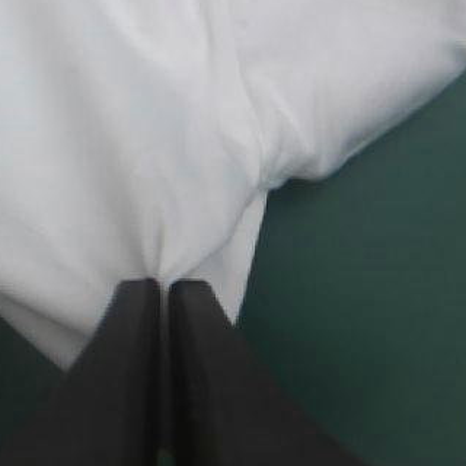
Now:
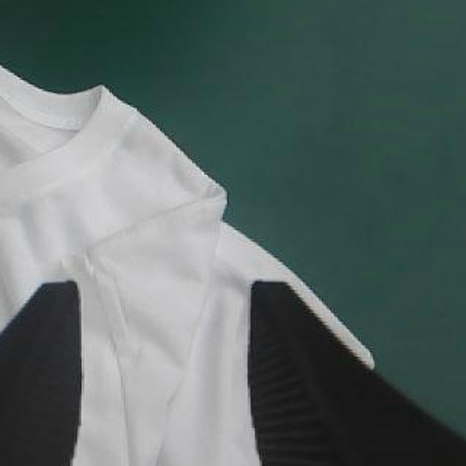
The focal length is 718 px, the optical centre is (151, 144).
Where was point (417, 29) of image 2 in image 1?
out of view
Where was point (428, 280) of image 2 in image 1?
out of view
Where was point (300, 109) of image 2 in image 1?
out of view
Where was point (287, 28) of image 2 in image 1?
out of view
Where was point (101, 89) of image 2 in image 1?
out of view
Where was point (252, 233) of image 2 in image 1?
out of view
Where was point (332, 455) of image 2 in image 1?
on the gripper
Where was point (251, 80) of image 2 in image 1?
out of view
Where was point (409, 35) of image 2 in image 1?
out of view
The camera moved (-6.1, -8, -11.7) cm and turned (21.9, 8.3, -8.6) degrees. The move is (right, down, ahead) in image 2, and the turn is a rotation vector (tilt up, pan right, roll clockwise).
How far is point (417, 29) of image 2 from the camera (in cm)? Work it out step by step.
In image 1: out of view, so can't triangulate
Depth by eye ≈ 51.9 cm
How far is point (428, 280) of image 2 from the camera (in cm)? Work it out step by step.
In image 1: out of view, so can't triangulate
Depth by eye ≈ 41.0 cm
